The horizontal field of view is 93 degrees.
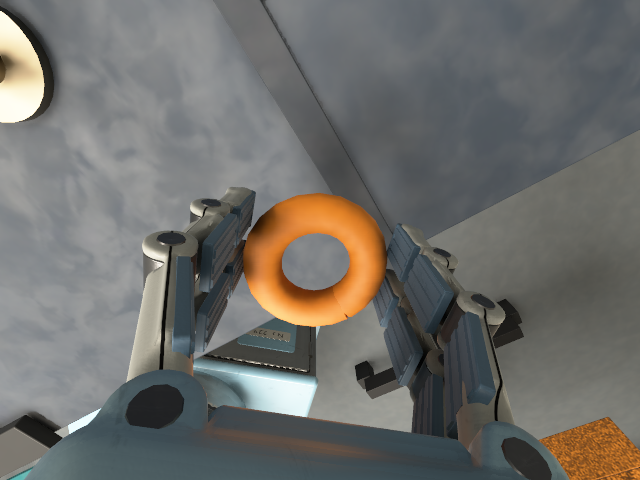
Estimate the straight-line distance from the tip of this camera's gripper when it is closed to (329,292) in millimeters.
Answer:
24

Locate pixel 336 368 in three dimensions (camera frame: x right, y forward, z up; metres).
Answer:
(0.071, 1.303, -0.555)

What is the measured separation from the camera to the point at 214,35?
7.31 inches

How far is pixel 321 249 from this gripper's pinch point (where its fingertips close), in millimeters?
101

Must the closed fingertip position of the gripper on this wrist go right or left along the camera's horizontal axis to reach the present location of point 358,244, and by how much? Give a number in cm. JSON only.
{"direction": "right", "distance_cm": 2.0}

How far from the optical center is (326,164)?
0.711 ft

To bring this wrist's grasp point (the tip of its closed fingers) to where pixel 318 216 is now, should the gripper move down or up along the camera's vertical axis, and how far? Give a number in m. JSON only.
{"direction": "up", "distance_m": 0.022}

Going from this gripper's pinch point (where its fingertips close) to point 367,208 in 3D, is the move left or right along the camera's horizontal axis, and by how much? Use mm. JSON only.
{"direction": "right", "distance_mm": 37}

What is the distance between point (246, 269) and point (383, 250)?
69 mm

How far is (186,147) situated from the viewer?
21.4 cm

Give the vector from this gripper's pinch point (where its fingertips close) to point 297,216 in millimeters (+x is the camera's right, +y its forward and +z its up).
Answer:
(-9, -10, 22)

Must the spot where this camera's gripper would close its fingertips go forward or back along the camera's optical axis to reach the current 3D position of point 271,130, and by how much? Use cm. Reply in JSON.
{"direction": "forward", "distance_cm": 6.1}

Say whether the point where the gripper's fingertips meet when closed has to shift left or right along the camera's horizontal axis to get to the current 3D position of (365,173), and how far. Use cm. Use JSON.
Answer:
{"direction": "right", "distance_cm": 3.5}

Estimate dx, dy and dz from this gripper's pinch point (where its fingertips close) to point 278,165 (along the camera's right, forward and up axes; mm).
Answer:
(-29, 71, 65)

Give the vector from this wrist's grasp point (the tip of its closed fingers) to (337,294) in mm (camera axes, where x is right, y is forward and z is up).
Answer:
(10, 12, -18)

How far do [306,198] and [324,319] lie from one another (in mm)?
66

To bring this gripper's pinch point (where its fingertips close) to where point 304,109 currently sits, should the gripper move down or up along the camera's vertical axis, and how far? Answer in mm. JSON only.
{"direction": "up", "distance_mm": 98}

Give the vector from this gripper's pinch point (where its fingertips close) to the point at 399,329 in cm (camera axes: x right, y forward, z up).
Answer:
(3.5, -1.9, -2.7)

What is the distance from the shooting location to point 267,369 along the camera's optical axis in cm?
48.2

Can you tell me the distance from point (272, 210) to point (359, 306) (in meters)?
0.068
